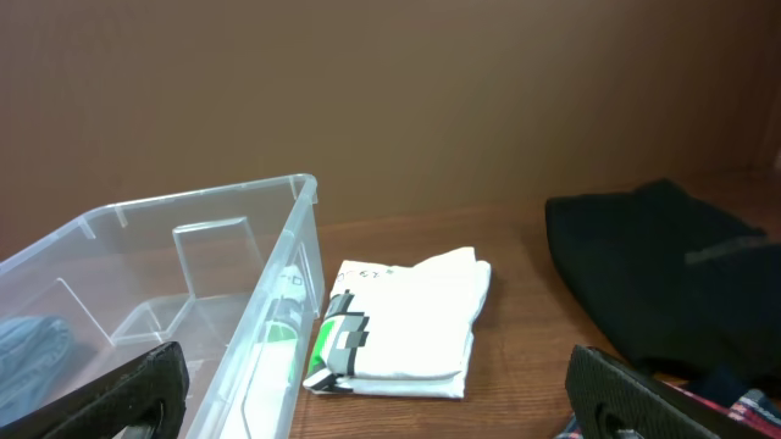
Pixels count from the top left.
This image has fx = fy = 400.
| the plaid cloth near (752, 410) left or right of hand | Right. |
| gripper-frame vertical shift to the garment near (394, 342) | 157 mm down. |
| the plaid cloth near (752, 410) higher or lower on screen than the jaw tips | Lower. |
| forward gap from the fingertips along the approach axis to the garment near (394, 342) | 183 mm. |
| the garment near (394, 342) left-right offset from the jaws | 5 mm right. |
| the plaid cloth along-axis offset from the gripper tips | 85 mm. |
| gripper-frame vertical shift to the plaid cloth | 117 mm down. |
